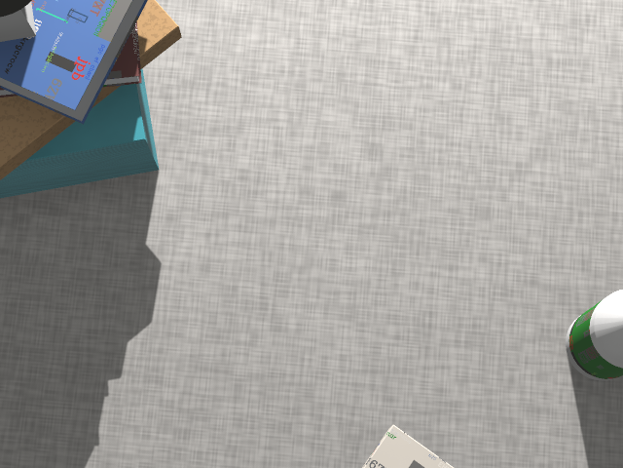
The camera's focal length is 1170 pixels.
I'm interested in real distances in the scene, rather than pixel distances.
If I drew a straight line from the spot at pixel column 605, row 307 to the spot at pixel column 175, row 0, how long would it be? Answer in a sentence.

I'd say 483mm.

Estimate the distance between the camera and the spot at pixel column 152, row 103. Tell me briefly.

Maybe 1070mm.

how far apart the spot at pixel column 306, row 303 and the spot at pixel column 51, row 171
Tell me briefly.

Best guess: 247mm.

Could you estimate how far the spot at pixel column 306, row 303 is from the camera? Answer in a sentence.

Its depth is about 1029mm.

nearer the camera? the spot at pixel column 175, row 0 or the spot at pixel column 605, row 307
Answer in a sentence.

I'd say the spot at pixel column 605, row 307.

